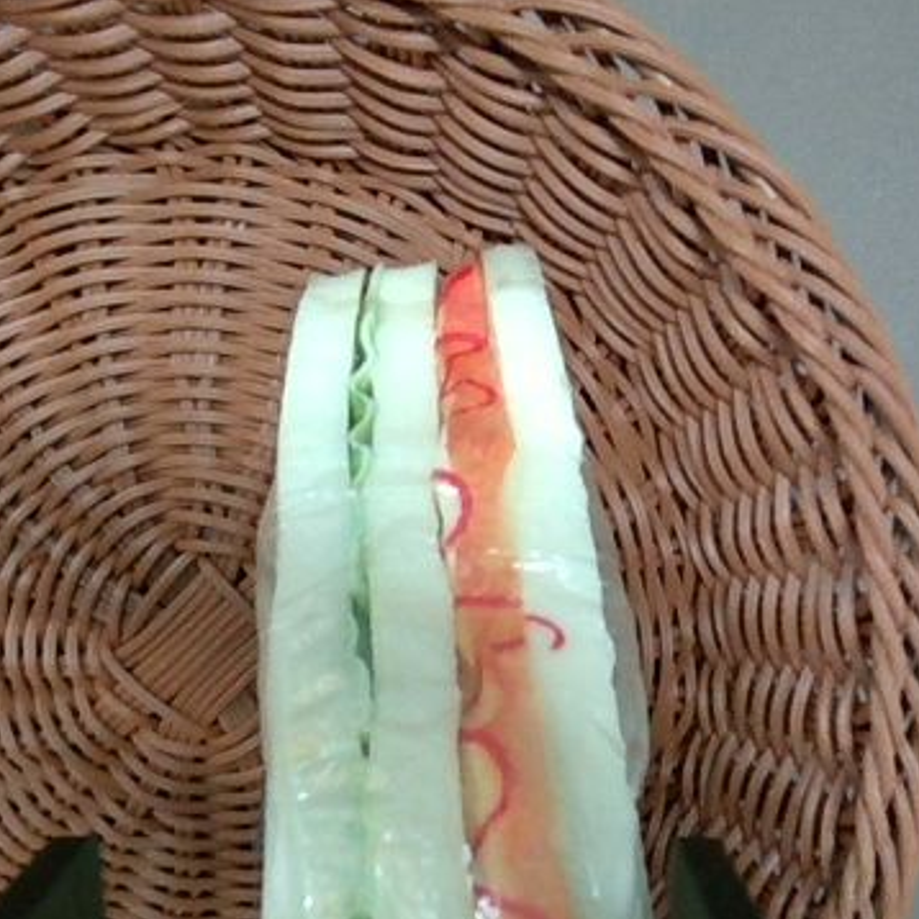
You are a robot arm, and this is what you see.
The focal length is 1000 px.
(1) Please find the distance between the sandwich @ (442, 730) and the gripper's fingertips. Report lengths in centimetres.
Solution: ~3.7 cm
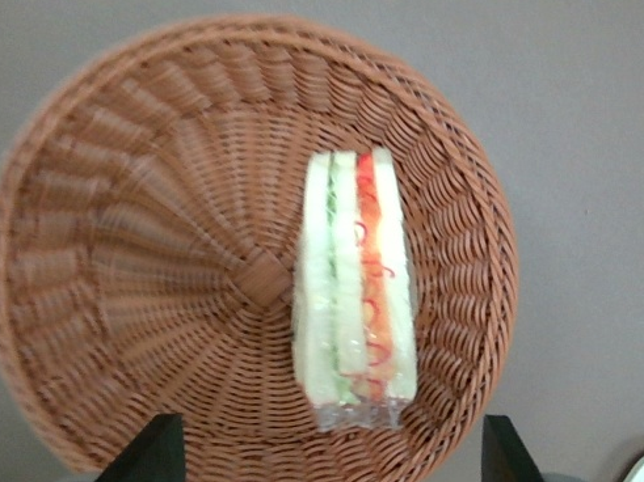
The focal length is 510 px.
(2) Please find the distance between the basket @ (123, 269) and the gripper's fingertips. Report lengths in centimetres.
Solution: ~21.3 cm
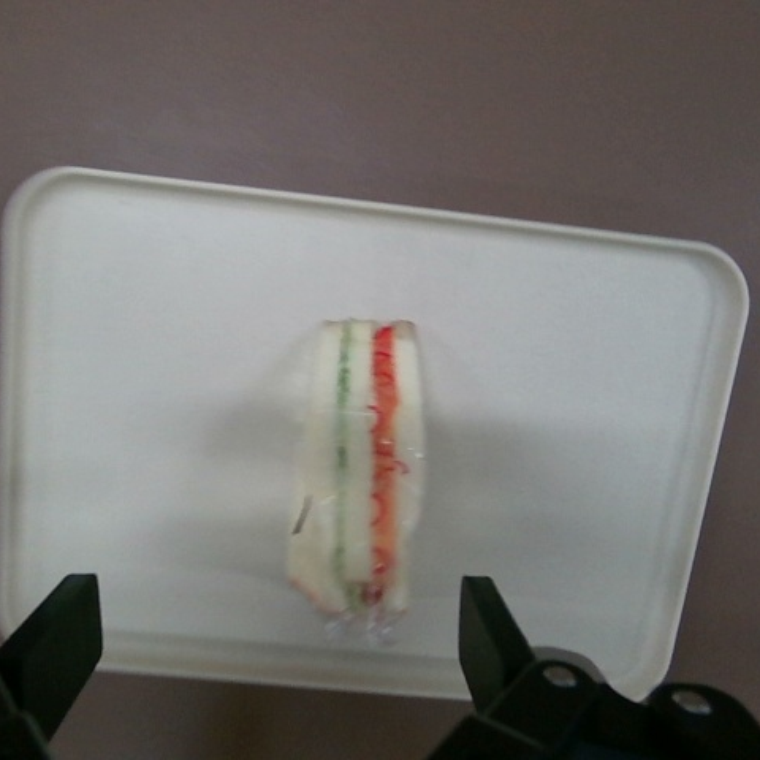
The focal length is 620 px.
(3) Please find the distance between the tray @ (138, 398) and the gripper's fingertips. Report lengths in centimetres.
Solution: ~18.9 cm
